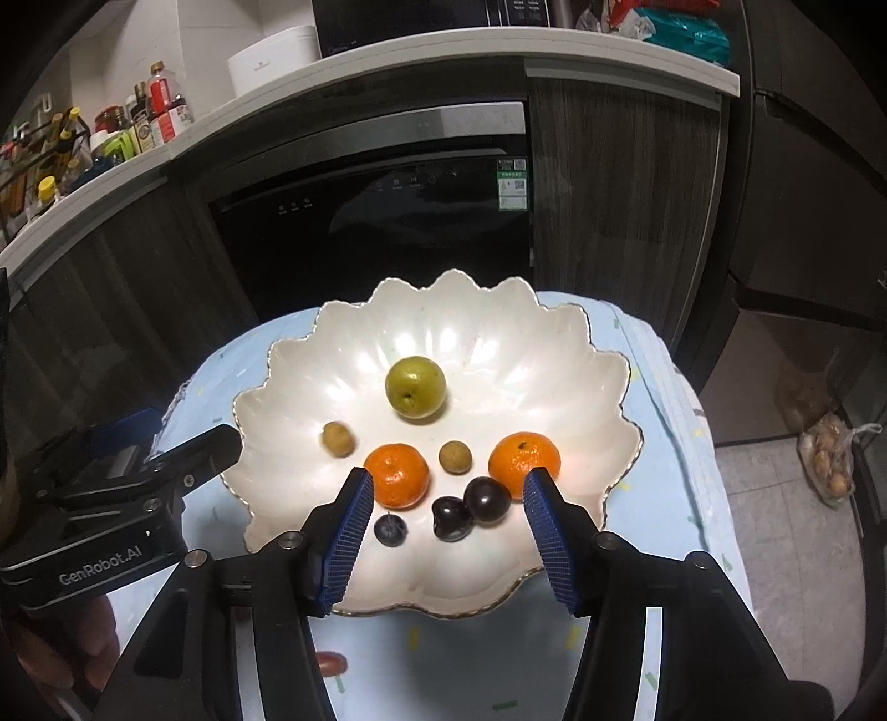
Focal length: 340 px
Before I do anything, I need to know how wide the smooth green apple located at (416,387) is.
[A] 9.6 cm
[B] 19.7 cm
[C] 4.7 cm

[C]

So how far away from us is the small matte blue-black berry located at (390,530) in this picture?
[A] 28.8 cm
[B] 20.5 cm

[B]

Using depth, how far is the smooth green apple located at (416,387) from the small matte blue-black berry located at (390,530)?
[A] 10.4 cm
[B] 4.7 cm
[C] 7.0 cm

[A]

